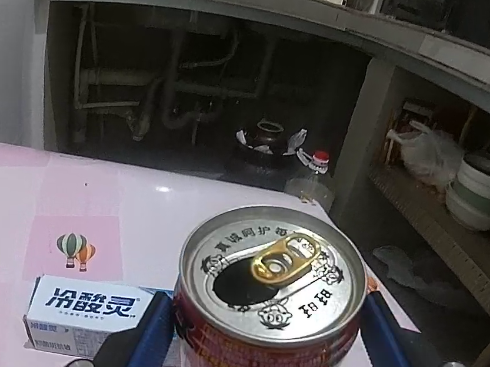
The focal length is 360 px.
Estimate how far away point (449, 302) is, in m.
1.073
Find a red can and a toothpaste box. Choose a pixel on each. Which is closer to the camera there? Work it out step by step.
Red can: at (270, 292), depth ≈ 10.7 cm
Toothpaste box: at (71, 315), depth ≈ 22.1 cm
Comparison: 10.7 < 22.1
Answer: red can
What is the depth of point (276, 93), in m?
1.427
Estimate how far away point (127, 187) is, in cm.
43.1
